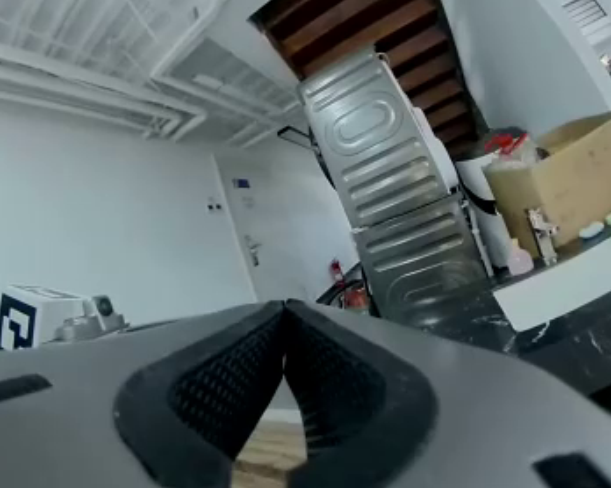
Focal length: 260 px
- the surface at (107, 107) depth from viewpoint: 154.7 cm
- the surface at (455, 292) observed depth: 87.1 cm
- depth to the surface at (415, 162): 107.6 cm
